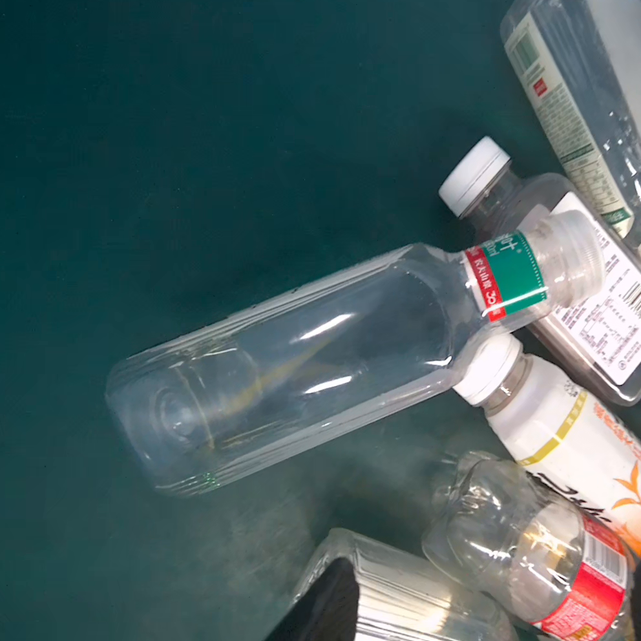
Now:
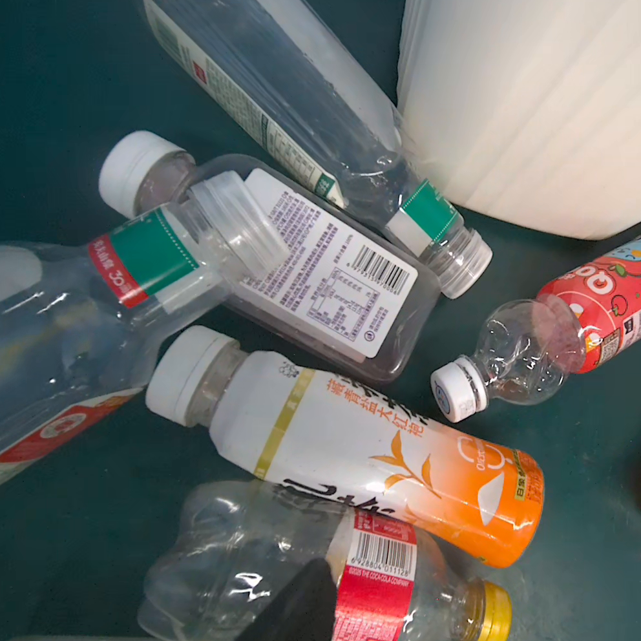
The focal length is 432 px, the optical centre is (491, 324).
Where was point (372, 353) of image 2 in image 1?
[621, 380]
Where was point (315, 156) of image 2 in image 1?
[624, 192]
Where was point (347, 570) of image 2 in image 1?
[582, 566]
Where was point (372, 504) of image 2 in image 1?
[596, 511]
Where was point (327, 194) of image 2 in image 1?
[616, 223]
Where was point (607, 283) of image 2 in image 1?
out of view
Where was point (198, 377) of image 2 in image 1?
[502, 377]
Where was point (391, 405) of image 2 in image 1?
[630, 433]
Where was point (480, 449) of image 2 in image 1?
out of view
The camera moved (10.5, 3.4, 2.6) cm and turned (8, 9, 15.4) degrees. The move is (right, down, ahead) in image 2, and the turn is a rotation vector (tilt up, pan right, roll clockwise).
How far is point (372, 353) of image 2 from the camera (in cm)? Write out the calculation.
Same point in image 1: (621, 380)
Lens distortion: small
Without the rotation = (621, 380) rotated by (-8, -9, -15.4) degrees = (570, 411)
Disparity in x = 570 - 372 = 198 px
Pixels from centre = 570 - 491 = 79 px
Depth = (focal length × move right - pixels from centre × move ahead) / disparity = (432 × 10.5 - 79 × 2.6) / 198 = (4536 - 205.4) / 198 = 4330.6 / 198 = 21.9 cm
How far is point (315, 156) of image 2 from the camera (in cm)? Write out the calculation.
Same point in image 1: (624, 192)
Lens distortion: small, but non-square pixels can throw off triangulation
Depth ≈ 21.6 cm
